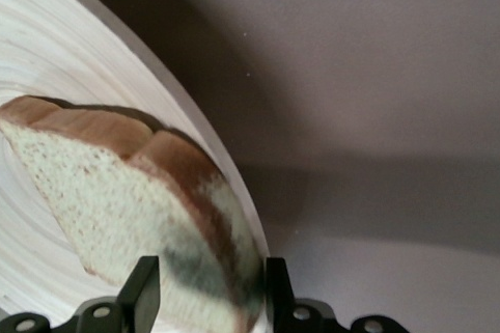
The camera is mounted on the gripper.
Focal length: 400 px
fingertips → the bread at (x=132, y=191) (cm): 5.1
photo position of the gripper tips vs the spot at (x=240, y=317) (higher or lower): higher
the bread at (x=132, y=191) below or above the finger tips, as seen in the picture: above
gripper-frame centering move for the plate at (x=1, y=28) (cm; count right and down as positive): [-9.2, -10.4]
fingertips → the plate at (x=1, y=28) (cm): 14.0
